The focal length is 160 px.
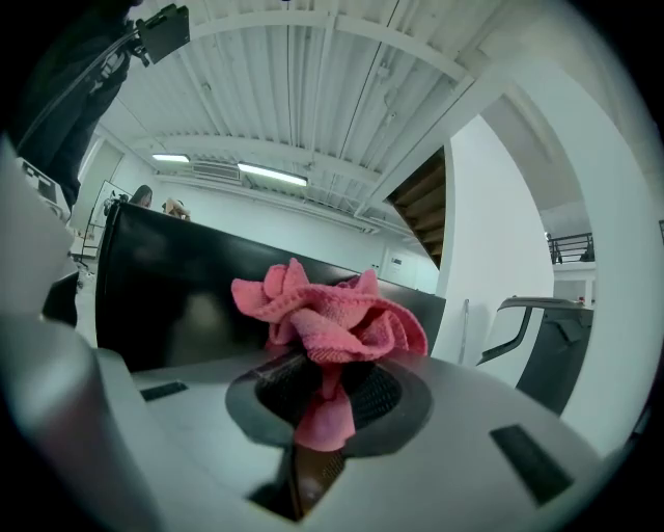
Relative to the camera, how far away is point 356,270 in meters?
3.698

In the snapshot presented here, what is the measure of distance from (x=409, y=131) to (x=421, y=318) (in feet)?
6.399

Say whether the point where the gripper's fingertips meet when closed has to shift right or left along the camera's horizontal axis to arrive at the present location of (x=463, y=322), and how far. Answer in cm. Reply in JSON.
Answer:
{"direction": "right", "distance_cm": 92.4}

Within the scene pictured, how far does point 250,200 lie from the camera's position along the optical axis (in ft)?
11.151

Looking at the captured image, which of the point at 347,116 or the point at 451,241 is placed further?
the point at 347,116

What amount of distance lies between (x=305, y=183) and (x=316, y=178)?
1.643ft

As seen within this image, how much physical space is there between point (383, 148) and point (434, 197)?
0.933 meters

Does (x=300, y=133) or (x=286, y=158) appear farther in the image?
(x=286, y=158)

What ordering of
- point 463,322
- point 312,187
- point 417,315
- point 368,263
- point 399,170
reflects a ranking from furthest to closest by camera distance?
point 368,263 > point 312,187 > point 399,170 > point 463,322 > point 417,315

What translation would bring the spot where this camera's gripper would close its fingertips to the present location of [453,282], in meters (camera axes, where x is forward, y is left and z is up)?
(0.749, -0.808, -0.079)

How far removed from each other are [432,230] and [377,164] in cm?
136.2

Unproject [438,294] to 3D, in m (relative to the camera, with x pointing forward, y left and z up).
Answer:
(0.901, -0.713, -0.216)

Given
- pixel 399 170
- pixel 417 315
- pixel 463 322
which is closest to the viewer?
pixel 417 315

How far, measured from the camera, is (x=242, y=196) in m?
3.387

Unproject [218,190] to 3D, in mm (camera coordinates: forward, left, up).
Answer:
(3262, 2788, 1780)

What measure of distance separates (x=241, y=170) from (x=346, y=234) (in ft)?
8.876

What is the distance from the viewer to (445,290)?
85.3cm

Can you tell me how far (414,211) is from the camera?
2.244 metres

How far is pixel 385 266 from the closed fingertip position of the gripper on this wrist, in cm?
396.2

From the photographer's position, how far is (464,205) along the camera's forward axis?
3.016ft

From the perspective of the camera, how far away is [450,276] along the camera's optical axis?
85.5 cm

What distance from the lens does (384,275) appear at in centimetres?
379.3

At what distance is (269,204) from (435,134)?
11.169 ft

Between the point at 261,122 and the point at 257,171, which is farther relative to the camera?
the point at 257,171

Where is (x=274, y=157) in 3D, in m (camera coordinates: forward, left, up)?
(2.292, 0.932, 1.759)

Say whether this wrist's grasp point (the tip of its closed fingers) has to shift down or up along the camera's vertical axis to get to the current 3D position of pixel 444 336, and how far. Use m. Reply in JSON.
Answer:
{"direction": "down", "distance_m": 0.422}

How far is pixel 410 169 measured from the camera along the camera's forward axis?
62.05 inches
